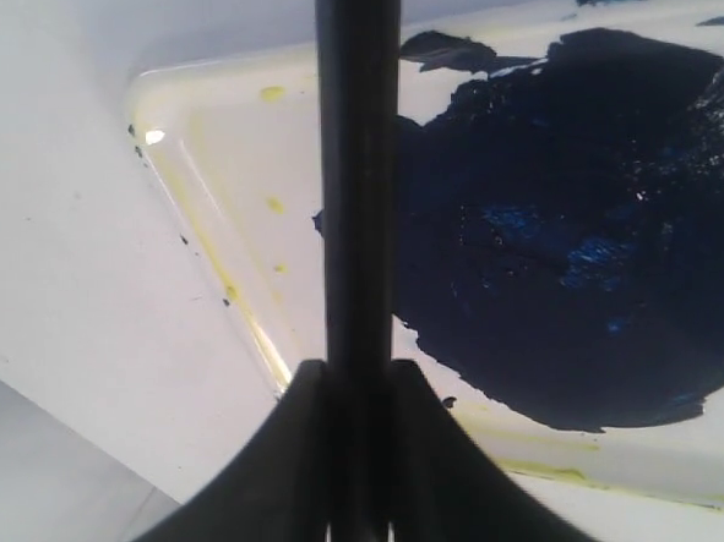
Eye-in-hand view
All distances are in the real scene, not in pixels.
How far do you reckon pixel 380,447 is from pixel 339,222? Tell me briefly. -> Best guess: 1.6 in.
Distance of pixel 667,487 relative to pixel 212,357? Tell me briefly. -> Just about 8.2 in.
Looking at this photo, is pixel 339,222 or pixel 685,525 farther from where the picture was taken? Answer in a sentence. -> Pixel 685,525 is more distant.
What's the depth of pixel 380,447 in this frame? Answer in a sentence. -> The camera is 4.0 in from pixel 380,447.
